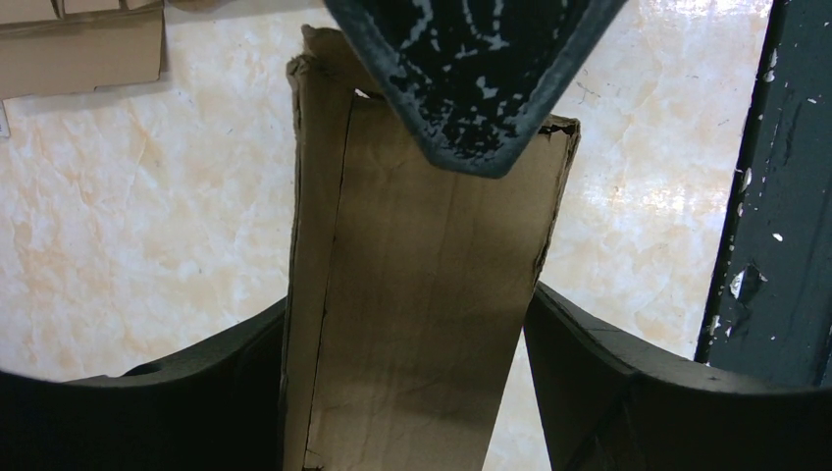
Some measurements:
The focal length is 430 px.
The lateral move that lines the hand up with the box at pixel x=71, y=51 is 0.296 m to the left.
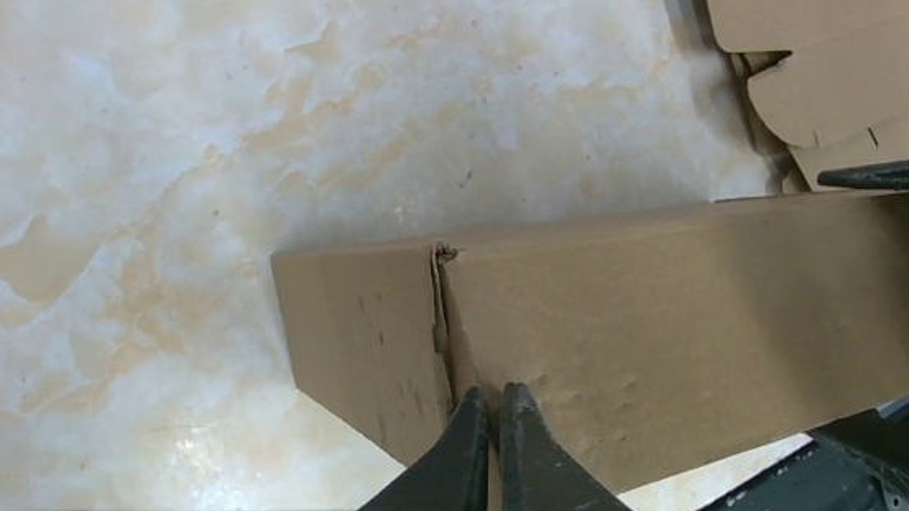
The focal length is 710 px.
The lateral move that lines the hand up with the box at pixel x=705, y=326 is 0.051 m to the right.
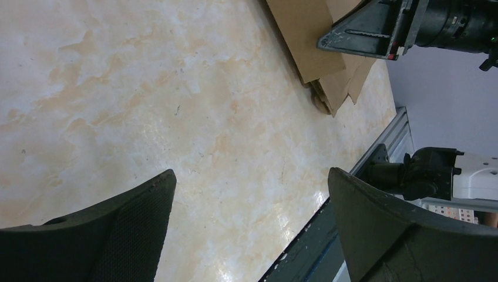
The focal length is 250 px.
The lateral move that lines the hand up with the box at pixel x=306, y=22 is 0.066 m to the right.
